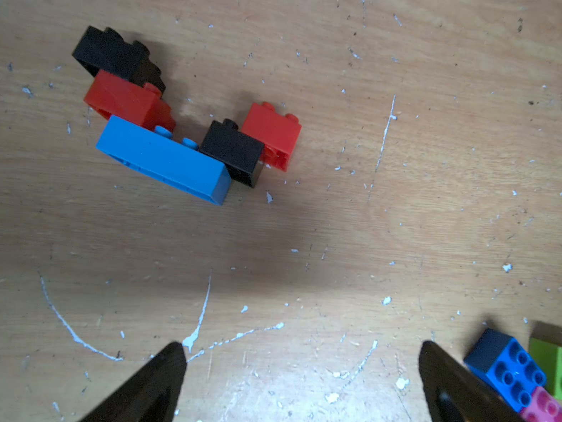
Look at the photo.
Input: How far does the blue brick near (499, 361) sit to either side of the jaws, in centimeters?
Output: Right 13.4 cm.
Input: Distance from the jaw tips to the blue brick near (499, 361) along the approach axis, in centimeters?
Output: 3.8 cm.
